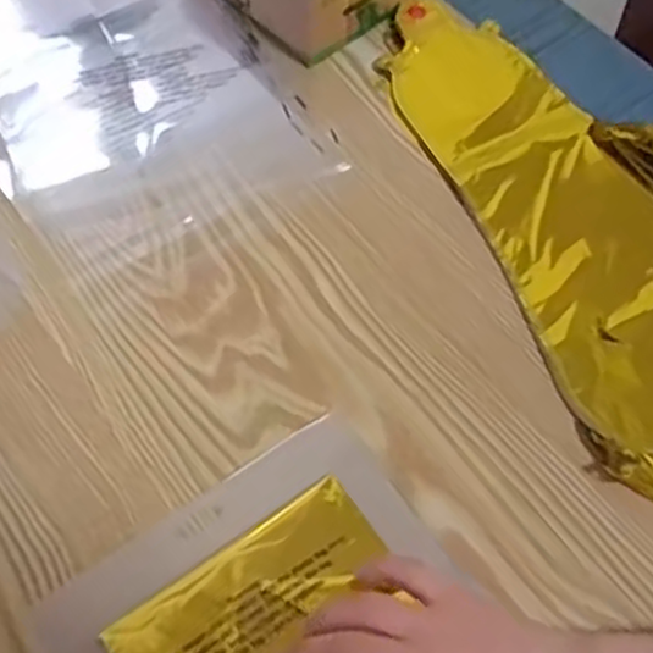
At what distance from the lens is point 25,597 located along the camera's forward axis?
45.4 cm

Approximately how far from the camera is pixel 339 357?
0.520 meters

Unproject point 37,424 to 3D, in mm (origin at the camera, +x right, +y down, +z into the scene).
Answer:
(-168, 56, 501)

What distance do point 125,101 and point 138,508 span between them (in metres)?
0.312

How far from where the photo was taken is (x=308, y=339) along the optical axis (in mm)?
525

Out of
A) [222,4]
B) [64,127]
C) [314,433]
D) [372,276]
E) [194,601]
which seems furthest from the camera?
[222,4]

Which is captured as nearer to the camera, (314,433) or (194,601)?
(194,601)

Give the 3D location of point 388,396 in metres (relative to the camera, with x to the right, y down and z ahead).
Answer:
(0.037, 0.041, 0.506)

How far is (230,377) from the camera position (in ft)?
1.693

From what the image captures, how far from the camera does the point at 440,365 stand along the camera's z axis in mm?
518

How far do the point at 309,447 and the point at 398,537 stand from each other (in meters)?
0.072

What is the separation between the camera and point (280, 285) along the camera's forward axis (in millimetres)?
547

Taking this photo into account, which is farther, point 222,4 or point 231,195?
point 222,4

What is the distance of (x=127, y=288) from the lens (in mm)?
547

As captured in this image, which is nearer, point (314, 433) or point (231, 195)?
point (314, 433)

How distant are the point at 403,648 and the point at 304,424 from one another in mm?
153

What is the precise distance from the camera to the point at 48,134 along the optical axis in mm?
610

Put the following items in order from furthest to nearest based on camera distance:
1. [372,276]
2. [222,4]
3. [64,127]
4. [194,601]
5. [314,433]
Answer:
[222,4]
[64,127]
[372,276]
[314,433]
[194,601]

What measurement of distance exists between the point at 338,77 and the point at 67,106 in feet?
0.667

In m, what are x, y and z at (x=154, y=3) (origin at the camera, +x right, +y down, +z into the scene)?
(-0.139, -0.261, 0.675)

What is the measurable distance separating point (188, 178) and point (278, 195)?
65mm

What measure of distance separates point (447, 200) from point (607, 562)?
0.256 metres

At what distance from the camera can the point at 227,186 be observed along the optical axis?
59.1 cm
